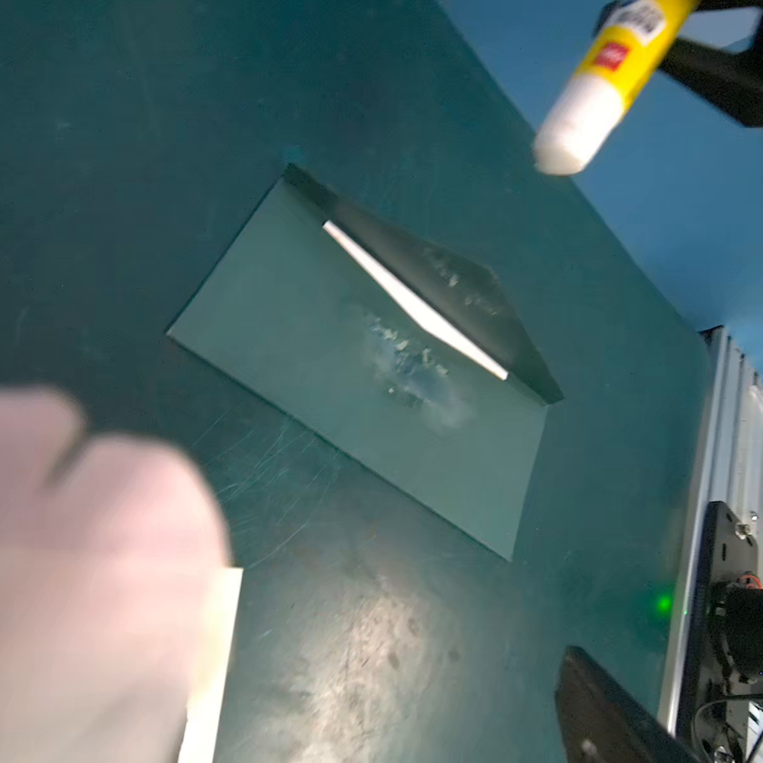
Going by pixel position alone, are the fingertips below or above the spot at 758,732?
In the photo, the fingertips are above the spot at 758,732.
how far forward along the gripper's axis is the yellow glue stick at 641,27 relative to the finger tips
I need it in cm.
That'd be 14.2 cm.
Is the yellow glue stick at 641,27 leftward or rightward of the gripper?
From what I can see, right.
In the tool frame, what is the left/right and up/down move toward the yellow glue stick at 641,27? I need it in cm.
Go 10.1 cm right and 13.6 cm up.
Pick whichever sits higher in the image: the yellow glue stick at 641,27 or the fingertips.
In the image, the yellow glue stick at 641,27 appears higher than the fingertips.
